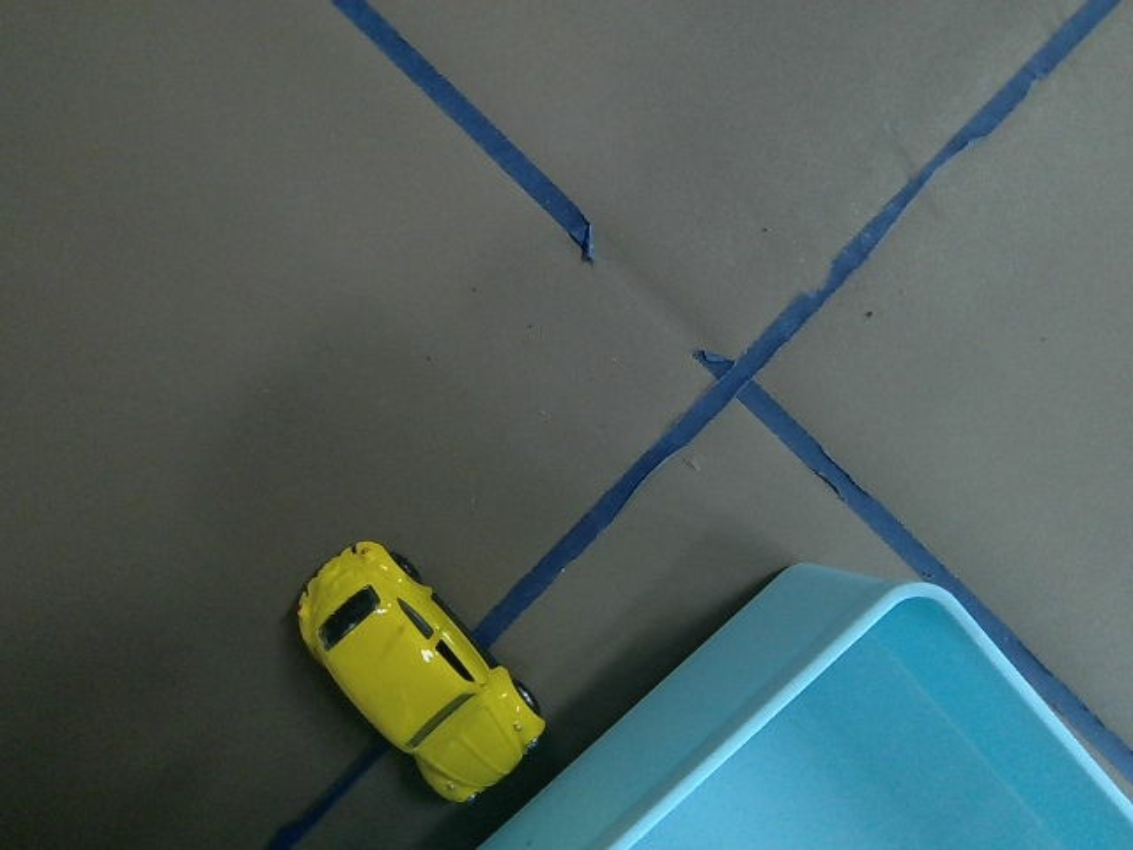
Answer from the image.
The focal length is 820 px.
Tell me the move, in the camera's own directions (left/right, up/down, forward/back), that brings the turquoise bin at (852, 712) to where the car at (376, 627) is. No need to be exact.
184 mm to the left, 45 mm up, 41 mm back.
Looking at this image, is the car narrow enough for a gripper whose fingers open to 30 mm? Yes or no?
No.
